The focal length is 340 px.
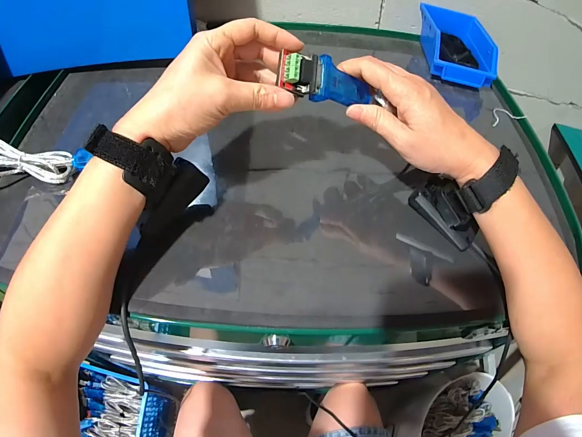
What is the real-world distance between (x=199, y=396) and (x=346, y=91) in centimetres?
53.6

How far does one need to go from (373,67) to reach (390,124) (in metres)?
0.047

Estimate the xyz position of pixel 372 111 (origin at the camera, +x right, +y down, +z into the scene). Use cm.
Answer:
(6.7, -8.4, 26.2)

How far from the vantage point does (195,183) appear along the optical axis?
0.893 feet

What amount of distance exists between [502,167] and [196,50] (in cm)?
24.1

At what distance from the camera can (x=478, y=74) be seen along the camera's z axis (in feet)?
1.336

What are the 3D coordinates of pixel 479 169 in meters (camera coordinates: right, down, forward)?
(0.144, -0.033, 0.229)

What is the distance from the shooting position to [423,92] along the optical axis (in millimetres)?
233

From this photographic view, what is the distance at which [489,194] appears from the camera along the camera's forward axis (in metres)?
0.230

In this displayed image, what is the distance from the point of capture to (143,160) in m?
0.205

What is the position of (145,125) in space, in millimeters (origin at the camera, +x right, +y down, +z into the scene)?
(-94, -60, 201)

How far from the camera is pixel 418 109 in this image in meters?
0.234

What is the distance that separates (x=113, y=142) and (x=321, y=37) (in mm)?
409

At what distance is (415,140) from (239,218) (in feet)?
0.524

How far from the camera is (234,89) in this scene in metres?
0.213

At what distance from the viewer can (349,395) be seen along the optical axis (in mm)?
546

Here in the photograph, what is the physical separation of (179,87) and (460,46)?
47.2 cm

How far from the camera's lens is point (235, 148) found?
0.348 m
